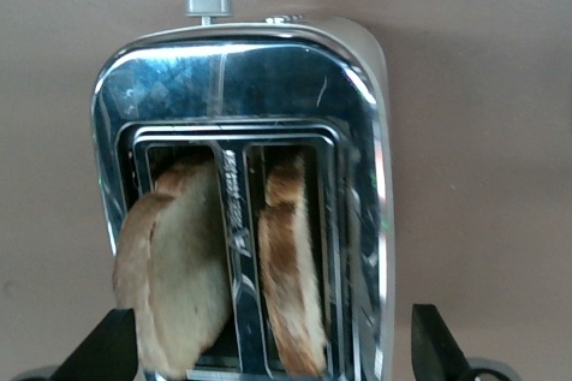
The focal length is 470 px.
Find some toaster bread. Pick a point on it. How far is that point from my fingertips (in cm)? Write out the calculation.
Where the fingertips would meet: pixel (277, 316), depth ≈ 16.4 cm
Toaster bread: pixel (171, 268), depth ≈ 22.2 cm
Forward = object depth - fingertip depth = 22.2 - 16.4 = 5.8 cm
Right of the fingertips ≈ -5.5 cm
Down from the fingertips ≈ -0.1 cm
Total distance = √(forward² + right² + down²) = √(5.8² + (-5.5)² + (-0.1)²) = 8.0 cm
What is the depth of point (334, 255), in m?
0.236
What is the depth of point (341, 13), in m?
0.378
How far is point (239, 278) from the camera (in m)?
0.248
